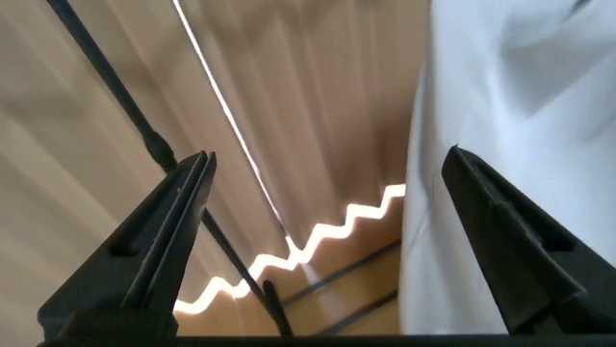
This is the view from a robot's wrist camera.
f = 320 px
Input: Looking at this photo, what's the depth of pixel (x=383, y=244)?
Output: 116.4 cm
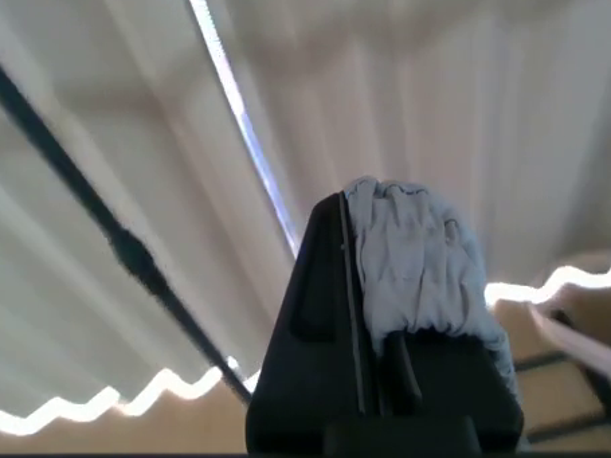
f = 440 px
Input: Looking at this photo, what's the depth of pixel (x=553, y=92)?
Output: 71.9 cm
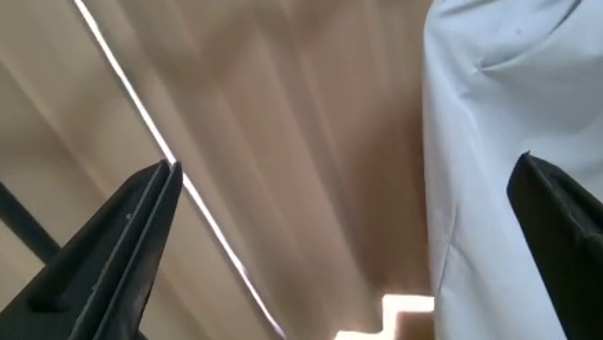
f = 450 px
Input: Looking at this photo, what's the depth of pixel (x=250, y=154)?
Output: 77.7 cm
